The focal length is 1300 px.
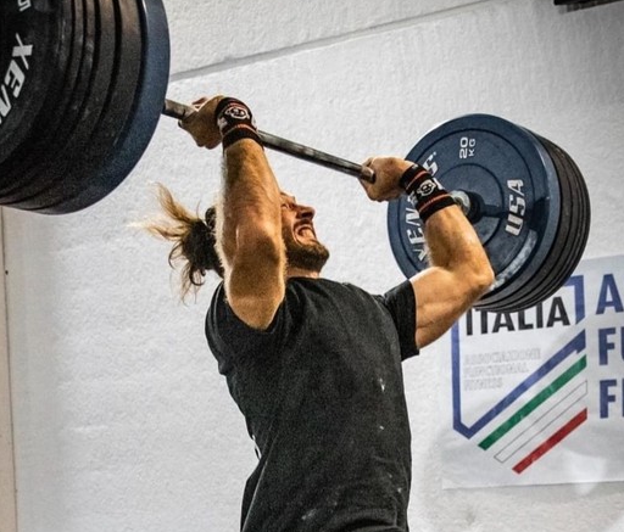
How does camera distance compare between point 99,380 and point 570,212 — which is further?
point 99,380

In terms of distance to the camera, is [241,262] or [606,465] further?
[606,465]

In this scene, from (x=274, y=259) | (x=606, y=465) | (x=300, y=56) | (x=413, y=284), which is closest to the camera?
(x=274, y=259)

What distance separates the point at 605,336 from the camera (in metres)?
3.60

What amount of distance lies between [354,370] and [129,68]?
0.67 meters

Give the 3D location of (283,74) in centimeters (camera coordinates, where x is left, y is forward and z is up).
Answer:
(9, 429, 63)

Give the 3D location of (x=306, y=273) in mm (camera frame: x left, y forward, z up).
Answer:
(11, 2571, -15)

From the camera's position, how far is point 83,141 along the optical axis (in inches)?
84.9

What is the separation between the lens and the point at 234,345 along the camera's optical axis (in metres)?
2.35

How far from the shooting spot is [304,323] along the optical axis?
2360 millimetres

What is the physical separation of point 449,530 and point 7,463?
5.83 feet

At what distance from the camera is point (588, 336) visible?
143 inches

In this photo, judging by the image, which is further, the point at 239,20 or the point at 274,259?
the point at 239,20

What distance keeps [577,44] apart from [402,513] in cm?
185

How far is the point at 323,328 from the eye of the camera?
7.76 ft

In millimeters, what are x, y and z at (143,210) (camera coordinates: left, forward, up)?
(597, 4568, 198)

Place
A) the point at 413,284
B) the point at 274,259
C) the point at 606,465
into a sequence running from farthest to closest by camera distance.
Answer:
1. the point at 606,465
2. the point at 413,284
3. the point at 274,259

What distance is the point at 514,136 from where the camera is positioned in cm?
313

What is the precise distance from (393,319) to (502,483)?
4.32 ft

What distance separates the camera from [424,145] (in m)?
3.26

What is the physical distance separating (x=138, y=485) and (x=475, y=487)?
4.16 feet

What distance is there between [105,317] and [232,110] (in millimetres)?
2289

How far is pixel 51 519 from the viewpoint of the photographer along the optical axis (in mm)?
4626
